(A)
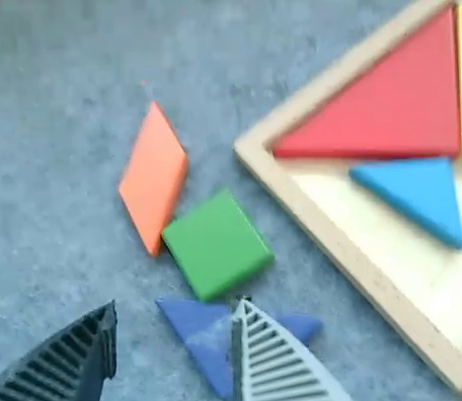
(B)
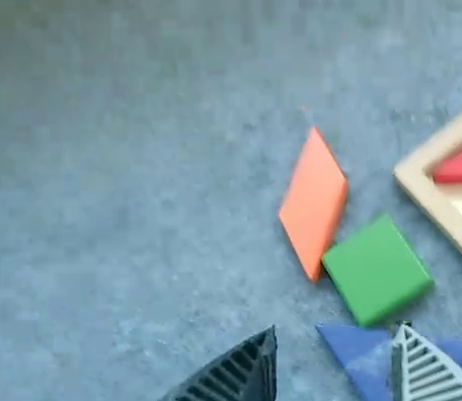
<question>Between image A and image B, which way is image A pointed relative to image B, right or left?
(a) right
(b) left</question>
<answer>a</answer>
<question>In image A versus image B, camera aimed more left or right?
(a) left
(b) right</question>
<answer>b</answer>
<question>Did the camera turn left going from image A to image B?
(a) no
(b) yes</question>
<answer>b</answer>
